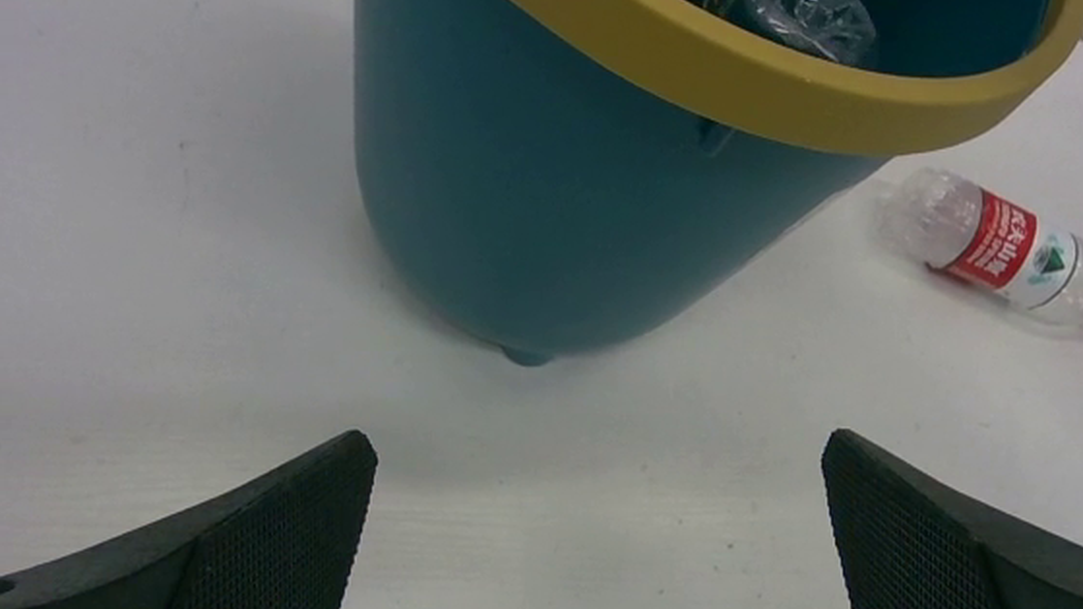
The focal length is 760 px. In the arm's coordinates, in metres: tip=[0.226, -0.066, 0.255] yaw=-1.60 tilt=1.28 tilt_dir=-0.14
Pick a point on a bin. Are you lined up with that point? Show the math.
Bin: at (547, 196)
Spot straight below the gripper: (424, 606)
Error right in the picture ≈ 0.003 m
Error up in the picture ≈ 0.109 m
Picture right, in the arm's axes = (cos(yaw), sin(yaw)) = (cos(-1.60), sin(-1.60)) = (-0.029, -1.000)
Picture up, in the arm's axes = (-sin(yaw), cos(yaw)) = (1.000, -0.029)
Move = error right · picture right + error up · picture up = 0.003 · (-0.029, -1.000) + 0.109 · (1.000, -0.029) = (0.109, -0.006) m
Target = tip + move = (0.226, -0.066) + (0.109, -0.006) = (0.335, -0.072) m
Length of the move = √(0.109² + (-0.006)²) = 0.109 m
Lined up (within 0.02 m)? 0.109 ≥ 0.02, so no
